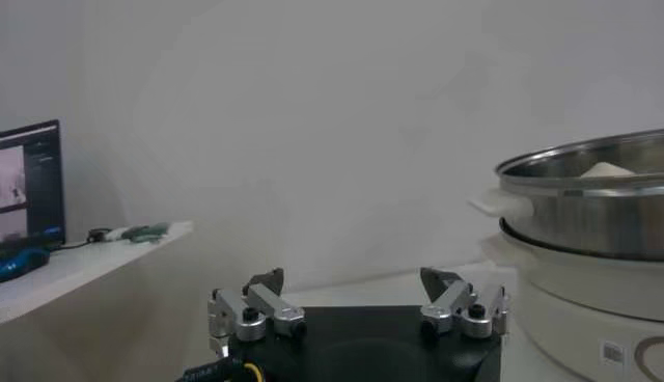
<question>If I drew a straight line from the surface at (77, 284) to the surface at (531, 252), how long would it be?</question>
<answer>It comes to 50.8 cm.</answer>
<question>How far off is the surface at (77, 284) from whoever took this picture?</question>
<answer>The camera is 38.8 cm from the surface at (77, 284).</answer>
<question>What's the as-the-crow-flies distance from the surface at (457, 78) to the surface at (304, 272)?</question>
<answer>That's roughly 50.4 cm.</answer>
<question>Give the depth of the surface at (457, 78) relative to the camera.</question>
<answer>Depth: 65.0 cm.</answer>
